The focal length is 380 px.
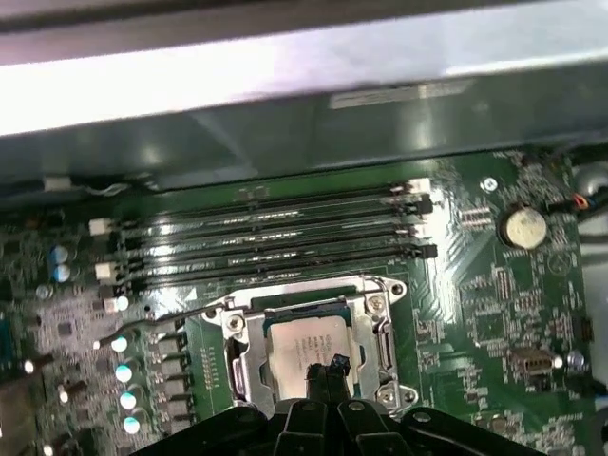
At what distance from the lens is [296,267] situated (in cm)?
18.8

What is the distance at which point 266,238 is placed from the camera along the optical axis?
7.40 inches

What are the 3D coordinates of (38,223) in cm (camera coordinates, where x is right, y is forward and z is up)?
(-13.4, 18.8, 0.5)

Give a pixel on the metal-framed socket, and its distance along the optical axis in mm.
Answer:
(235,353), 189 mm

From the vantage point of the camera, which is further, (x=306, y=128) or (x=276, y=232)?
(x=276, y=232)

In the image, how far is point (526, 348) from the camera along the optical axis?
0.626 ft

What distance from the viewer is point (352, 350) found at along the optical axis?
185 millimetres

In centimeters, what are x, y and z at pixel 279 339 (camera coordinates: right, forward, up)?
(-1.1, 18.3, -5.2)

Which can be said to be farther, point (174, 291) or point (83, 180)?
point (174, 291)

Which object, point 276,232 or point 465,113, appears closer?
point 465,113

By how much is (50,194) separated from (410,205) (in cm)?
16.0

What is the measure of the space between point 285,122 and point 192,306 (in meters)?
0.127

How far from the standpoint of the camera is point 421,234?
17.6cm

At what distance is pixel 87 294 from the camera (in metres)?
0.190

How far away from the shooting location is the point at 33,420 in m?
0.190

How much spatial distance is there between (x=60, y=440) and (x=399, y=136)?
8.45 inches

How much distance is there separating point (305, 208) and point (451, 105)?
0.101 meters

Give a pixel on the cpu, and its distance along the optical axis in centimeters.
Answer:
(301, 334), 18.3 centimeters

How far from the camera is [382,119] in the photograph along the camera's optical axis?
0.103 m
